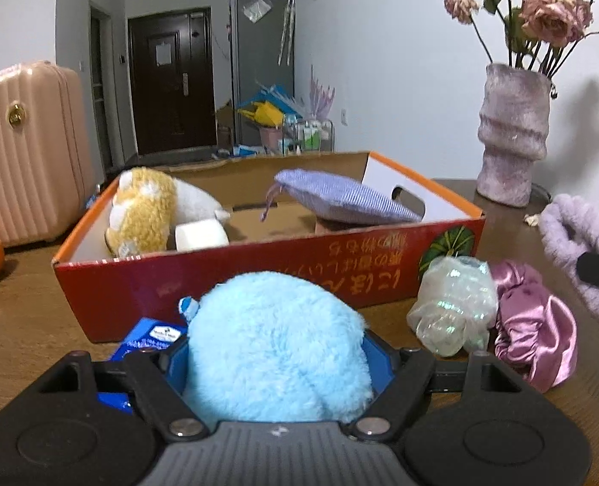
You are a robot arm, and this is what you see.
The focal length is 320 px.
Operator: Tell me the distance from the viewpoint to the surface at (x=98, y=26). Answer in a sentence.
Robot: From where the picture was taken, the surface at (x=98, y=26) is about 255.4 centimeters away.
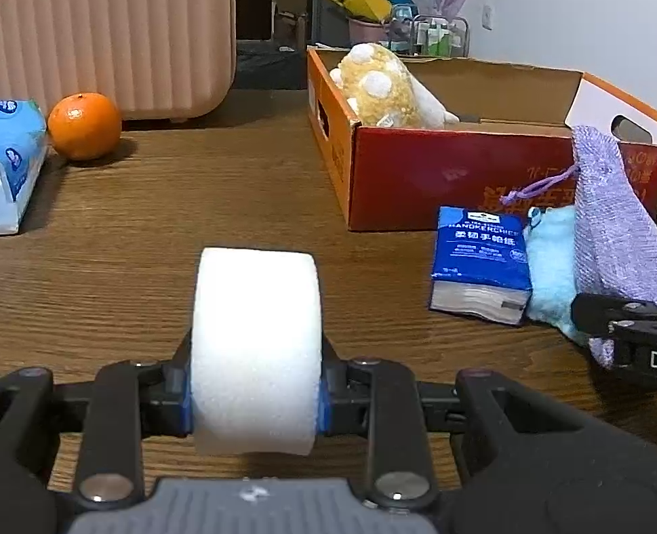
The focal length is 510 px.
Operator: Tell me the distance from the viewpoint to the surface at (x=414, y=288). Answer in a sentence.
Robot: From where the picture was taken, the surface at (x=414, y=288) is about 27.8 centimeters away.
